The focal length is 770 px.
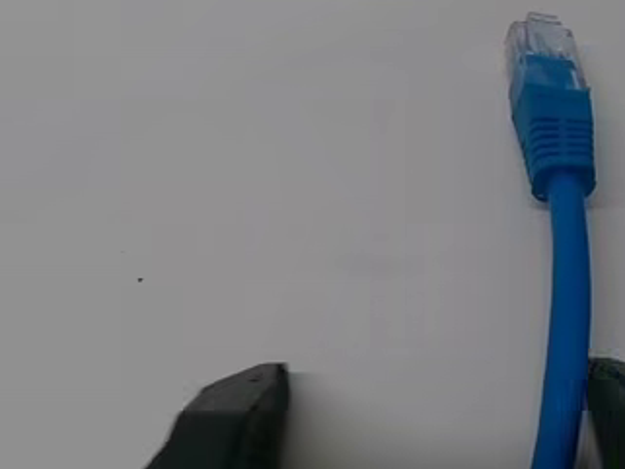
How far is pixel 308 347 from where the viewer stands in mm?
107

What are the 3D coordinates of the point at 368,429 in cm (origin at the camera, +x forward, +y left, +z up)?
(10.0, -0.8, -2.6)

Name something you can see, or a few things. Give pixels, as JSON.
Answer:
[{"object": "blue cable", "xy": [559, 335]}]

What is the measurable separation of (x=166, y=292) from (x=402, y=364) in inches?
1.44

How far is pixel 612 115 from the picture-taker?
0.125 metres

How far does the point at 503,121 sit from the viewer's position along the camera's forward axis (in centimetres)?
12.6

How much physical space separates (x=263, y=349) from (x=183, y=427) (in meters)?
0.033

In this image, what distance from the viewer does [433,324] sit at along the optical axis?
108 mm

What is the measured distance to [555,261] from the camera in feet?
0.327

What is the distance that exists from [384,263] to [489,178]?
0.074 ft

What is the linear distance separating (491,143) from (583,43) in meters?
0.027

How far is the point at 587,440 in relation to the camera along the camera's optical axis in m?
0.096

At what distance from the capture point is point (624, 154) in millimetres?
121

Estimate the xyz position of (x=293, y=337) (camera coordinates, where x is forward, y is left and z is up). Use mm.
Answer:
(108, 3, -15)

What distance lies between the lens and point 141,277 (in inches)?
4.61
